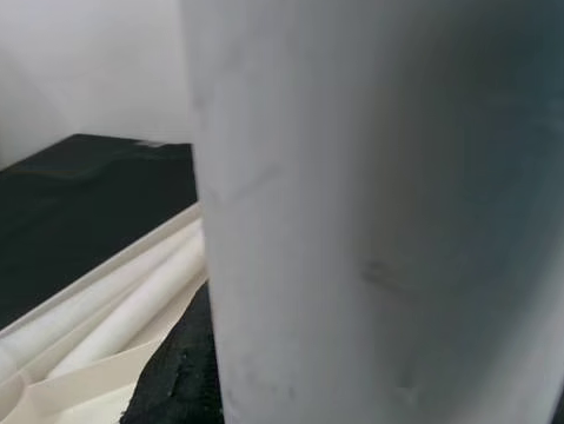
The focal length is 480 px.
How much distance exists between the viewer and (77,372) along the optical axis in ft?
1.145

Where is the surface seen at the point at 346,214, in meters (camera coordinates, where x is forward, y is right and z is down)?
(0.046, 0.006, 0.000)

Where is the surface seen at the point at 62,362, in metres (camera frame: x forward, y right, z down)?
(0.361, -0.163, 0.112)

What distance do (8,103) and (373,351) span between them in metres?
1.002

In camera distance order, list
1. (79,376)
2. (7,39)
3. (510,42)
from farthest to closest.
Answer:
(7,39)
(79,376)
(510,42)

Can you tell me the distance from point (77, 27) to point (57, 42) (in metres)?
0.049

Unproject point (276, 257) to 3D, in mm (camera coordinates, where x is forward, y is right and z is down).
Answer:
(52, -1, 5)

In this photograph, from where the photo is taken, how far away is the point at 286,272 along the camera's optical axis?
51mm

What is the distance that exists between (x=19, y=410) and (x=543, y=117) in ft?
1.241

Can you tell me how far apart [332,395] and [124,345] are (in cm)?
36.1

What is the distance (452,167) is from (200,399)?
0.045 meters

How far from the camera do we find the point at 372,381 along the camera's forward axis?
0.052 meters

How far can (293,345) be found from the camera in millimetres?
54

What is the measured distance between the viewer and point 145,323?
0.395 m

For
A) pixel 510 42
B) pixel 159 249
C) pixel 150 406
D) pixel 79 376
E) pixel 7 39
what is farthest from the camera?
pixel 7 39

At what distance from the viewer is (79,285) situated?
0.438 metres

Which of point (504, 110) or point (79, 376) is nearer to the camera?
point (504, 110)

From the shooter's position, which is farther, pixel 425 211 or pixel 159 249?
pixel 159 249

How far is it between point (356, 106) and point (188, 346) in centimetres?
4.3

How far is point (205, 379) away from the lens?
0.217 ft

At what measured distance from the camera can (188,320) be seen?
2.97 inches

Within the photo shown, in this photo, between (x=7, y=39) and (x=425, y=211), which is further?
(x=7, y=39)

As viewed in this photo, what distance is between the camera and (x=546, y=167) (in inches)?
1.77
